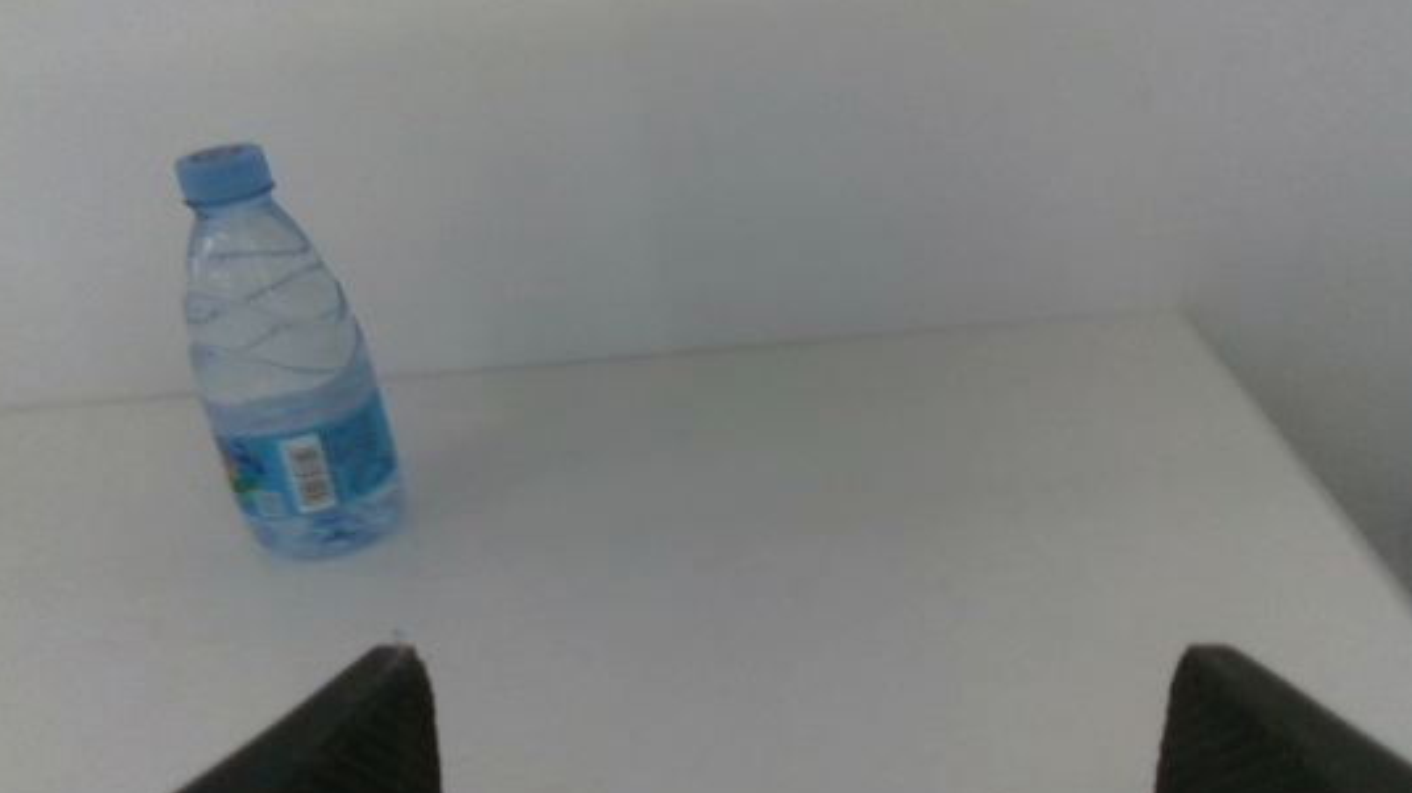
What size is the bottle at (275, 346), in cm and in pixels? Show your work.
True size: about 16.7 cm
Opposite edges: (211, 148), (342, 551)
Size in pixels = sqrt((342 - 211)^2 + (551 - 148)^2) = 424 px
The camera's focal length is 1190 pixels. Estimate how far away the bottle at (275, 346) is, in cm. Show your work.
Depth = focal length * true size / size in pixels = 1190 * 16.7 / 424 = 46.9 cm
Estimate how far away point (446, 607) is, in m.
0.460
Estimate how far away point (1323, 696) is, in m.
0.376
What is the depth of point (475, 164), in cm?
61.3
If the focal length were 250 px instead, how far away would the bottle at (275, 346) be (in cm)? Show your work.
Depth = focal length * true size / size in pixels = 250 * 16.7 / 424 = 9.8 cm
